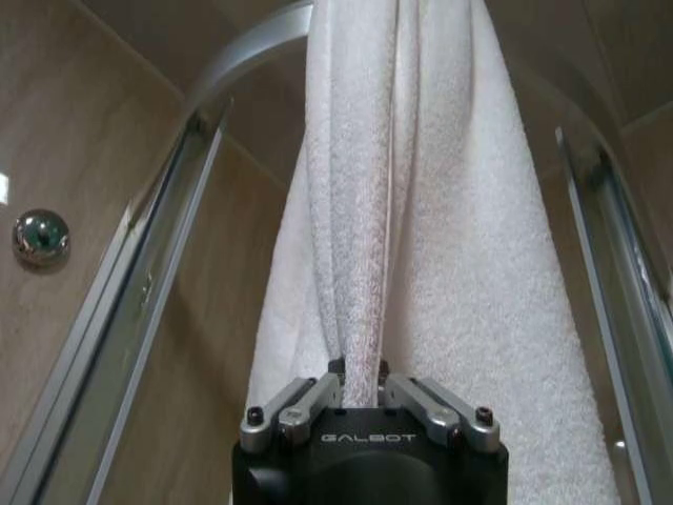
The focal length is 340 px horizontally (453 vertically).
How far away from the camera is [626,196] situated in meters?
0.501

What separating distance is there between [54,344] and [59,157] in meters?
0.309

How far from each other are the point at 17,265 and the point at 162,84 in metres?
0.493

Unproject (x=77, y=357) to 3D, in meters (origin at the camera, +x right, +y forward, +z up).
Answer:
(-0.518, 0.662, -0.145)

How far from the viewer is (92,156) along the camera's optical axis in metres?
0.784

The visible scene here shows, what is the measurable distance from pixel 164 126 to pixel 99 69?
0.170 meters

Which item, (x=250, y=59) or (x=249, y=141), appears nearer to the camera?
(x=250, y=59)

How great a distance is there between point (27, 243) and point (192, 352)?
35.9 centimetres

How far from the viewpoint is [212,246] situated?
3.051ft

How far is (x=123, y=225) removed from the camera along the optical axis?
776 millimetres

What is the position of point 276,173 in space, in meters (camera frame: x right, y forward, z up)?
(-0.210, 1.106, 0.208)

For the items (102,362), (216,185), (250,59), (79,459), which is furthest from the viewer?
(216,185)

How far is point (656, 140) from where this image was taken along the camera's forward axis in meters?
0.824

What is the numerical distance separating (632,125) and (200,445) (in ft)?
4.007

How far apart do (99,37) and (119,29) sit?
50 millimetres

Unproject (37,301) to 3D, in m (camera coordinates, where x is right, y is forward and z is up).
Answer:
(-0.592, 0.658, -0.063)

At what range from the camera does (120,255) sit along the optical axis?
0.744 meters

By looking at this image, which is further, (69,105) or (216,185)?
(216,185)

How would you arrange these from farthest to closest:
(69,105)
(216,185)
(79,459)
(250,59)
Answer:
(216,185) → (69,105) → (250,59) → (79,459)

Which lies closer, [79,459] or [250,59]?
[79,459]

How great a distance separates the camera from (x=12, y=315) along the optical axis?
629 mm

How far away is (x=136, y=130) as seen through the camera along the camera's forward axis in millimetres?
870

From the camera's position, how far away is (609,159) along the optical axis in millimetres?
509
